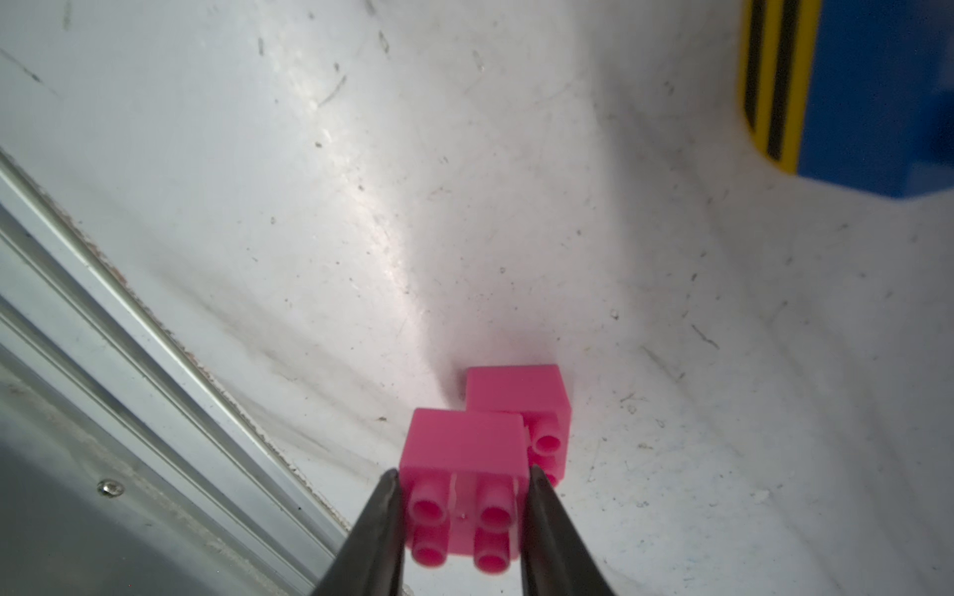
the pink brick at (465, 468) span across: 1.1 inches
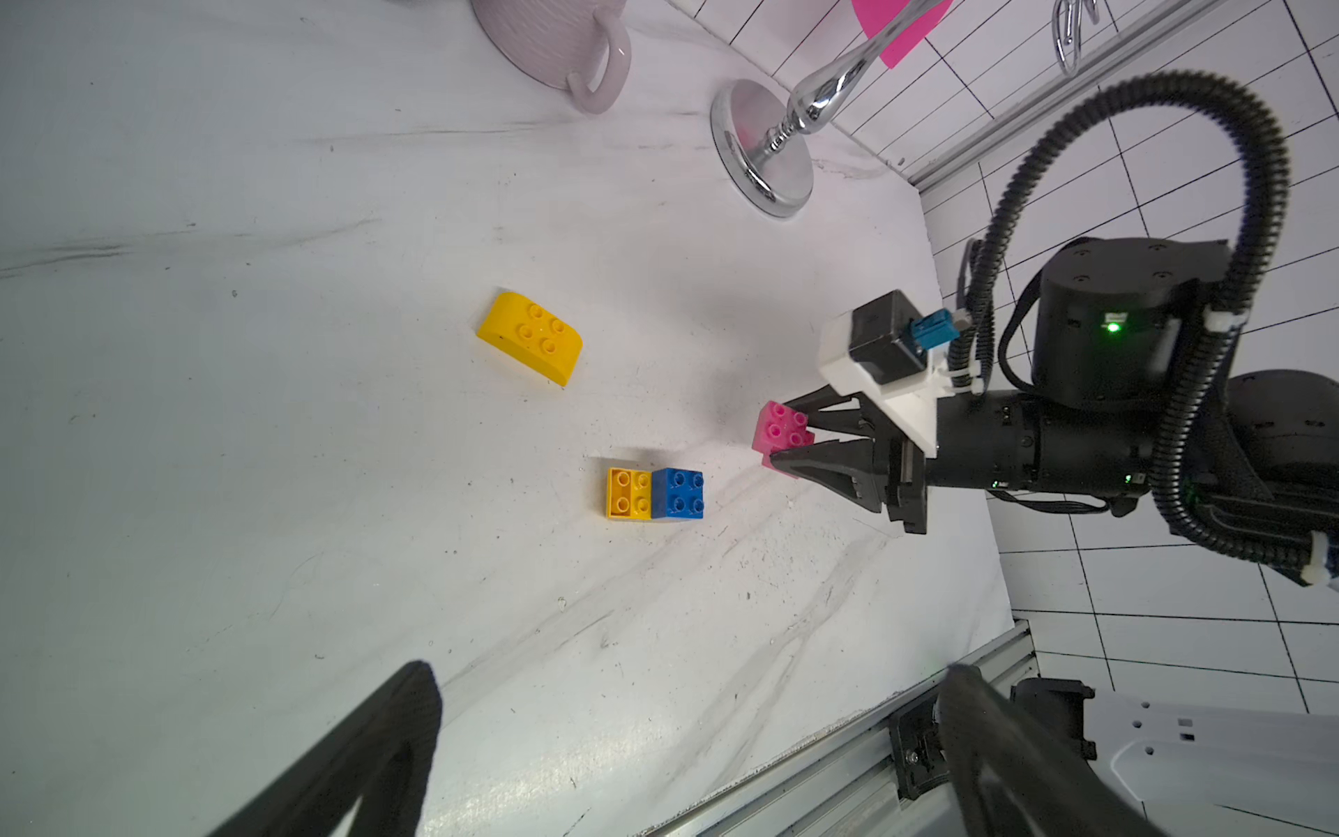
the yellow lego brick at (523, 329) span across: 1.4 inches
